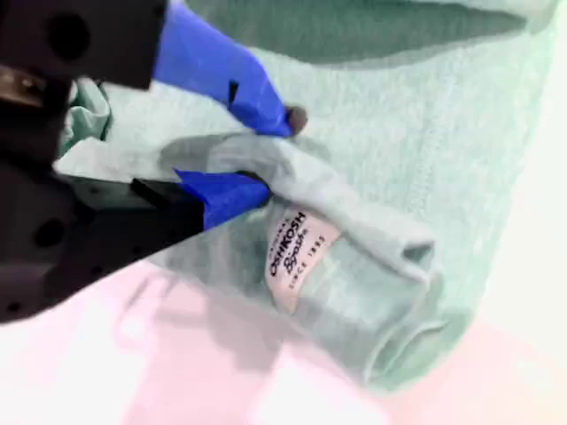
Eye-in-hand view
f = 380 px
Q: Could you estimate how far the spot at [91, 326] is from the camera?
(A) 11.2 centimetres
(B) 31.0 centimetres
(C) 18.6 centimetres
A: C
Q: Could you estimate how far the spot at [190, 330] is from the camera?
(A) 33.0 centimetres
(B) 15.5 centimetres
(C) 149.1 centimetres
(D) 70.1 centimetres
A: B
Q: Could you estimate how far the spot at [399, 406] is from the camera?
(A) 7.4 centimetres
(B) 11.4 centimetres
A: B
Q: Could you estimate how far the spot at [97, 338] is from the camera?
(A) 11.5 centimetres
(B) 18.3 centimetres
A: B
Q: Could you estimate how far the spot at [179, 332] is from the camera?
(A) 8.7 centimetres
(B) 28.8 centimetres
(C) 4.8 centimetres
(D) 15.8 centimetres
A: D
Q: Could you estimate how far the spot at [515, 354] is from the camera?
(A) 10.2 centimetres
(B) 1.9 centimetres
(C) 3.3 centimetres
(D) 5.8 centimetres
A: A
